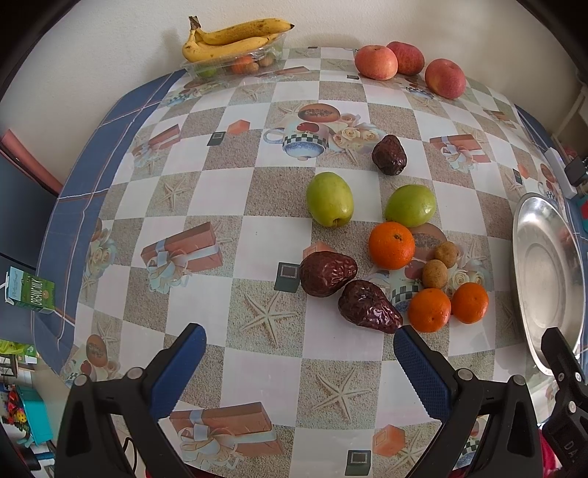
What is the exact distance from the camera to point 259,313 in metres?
0.18

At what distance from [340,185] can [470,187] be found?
0.17m

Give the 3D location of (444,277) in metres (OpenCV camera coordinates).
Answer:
(0.119, 0.015, 0.155)

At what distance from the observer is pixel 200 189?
0.726ft

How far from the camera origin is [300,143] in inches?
8.95

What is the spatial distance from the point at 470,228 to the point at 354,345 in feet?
0.56

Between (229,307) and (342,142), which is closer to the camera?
(229,307)

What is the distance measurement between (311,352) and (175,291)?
13.5cm

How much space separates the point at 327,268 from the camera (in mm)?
155

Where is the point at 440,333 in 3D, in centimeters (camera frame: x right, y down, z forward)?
(12.4, 6.5, 16.0)

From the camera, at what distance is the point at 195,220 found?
0.689 ft

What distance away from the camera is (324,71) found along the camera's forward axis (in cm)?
27.7

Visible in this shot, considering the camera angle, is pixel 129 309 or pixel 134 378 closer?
pixel 134 378

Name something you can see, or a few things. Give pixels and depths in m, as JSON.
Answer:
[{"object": "bench", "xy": [257, 206], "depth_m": 0.208}]

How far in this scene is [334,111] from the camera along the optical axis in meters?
0.24

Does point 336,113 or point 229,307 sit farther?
point 336,113

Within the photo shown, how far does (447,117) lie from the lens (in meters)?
0.23

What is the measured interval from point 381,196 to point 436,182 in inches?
2.87
